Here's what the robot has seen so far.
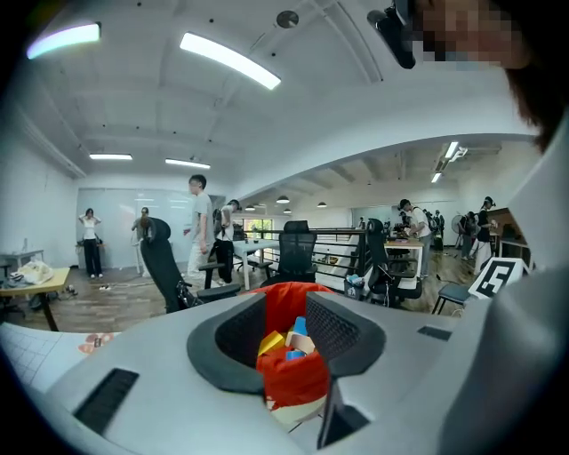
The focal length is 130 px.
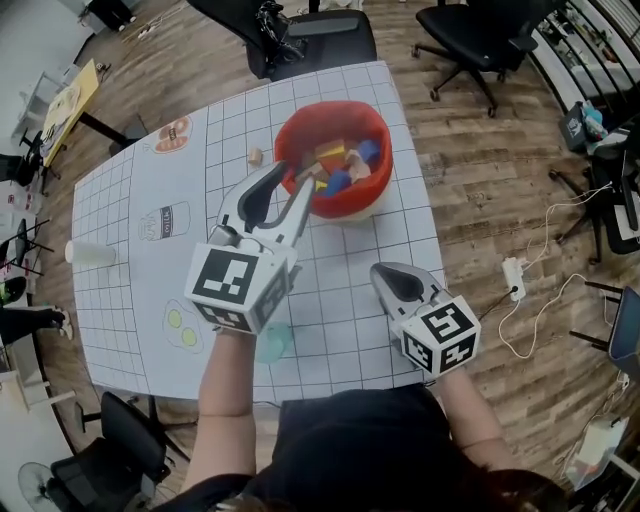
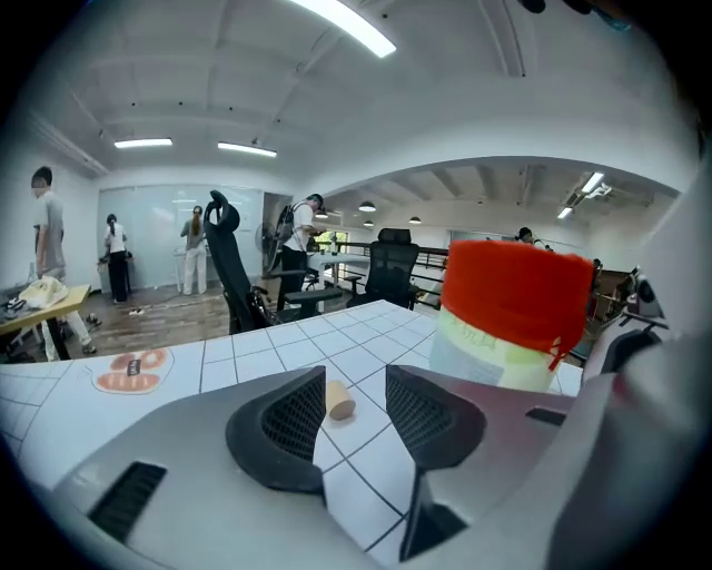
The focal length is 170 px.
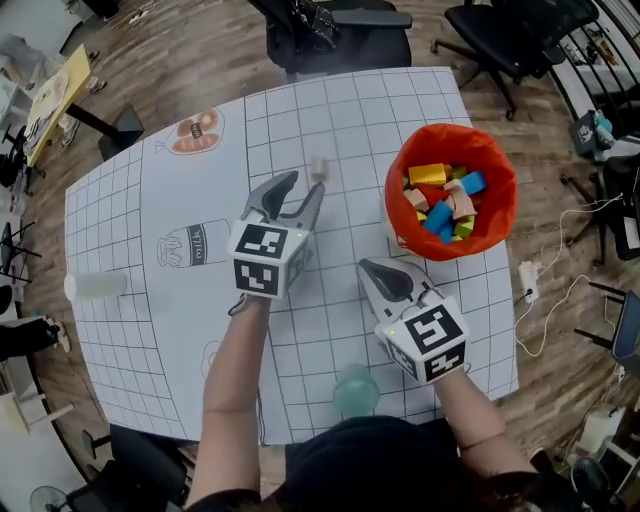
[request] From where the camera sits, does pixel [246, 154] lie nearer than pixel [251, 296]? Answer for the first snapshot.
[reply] no
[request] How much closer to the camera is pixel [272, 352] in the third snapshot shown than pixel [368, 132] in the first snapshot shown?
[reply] 130 centimetres
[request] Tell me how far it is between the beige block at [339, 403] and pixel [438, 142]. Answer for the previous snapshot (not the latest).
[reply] 278 centimetres
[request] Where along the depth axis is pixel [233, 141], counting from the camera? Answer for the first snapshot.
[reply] 362 centimetres
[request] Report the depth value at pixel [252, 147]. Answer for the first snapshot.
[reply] 378 centimetres
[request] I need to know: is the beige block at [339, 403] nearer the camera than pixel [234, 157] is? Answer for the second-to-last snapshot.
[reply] yes
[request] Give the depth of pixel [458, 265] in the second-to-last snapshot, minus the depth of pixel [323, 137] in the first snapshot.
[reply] -195 centimetres
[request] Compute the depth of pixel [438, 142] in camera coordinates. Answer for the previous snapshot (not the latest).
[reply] 170 centimetres
